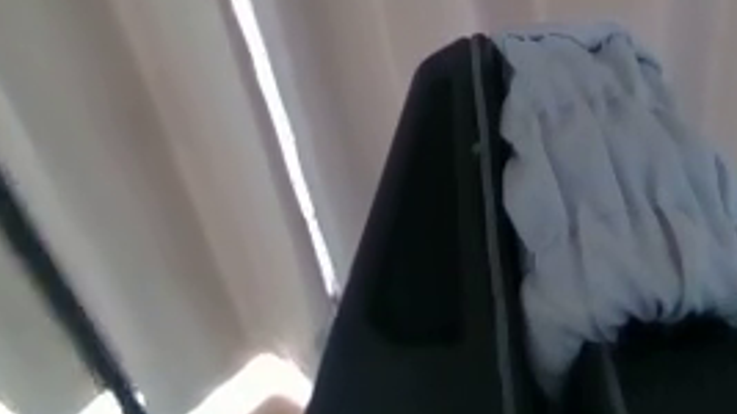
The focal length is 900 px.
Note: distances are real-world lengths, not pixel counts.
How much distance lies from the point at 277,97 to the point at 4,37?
0.238 meters

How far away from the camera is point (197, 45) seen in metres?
0.799

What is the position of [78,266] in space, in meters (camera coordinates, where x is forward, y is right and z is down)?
(0.969, -0.302, 0.058)

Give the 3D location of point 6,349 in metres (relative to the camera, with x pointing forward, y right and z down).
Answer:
(1.120, -0.428, 0.164)

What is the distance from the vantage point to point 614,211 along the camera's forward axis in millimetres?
83

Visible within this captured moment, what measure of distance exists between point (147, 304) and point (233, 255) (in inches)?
4.31

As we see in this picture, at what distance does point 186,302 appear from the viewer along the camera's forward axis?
1096 mm

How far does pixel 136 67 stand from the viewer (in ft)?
2.841

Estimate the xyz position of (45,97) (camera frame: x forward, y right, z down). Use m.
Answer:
(0.819, -0.290, -0.100)

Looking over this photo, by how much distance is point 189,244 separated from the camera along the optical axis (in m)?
1.047

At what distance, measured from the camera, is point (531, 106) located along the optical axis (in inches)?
3.66

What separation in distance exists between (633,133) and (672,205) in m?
0.010

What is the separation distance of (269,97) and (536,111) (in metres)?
0.769

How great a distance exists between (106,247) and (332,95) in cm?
29.9

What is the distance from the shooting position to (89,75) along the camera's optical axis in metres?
0.837

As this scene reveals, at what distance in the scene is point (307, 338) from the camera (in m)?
1.130

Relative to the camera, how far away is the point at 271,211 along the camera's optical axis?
3.152 feet
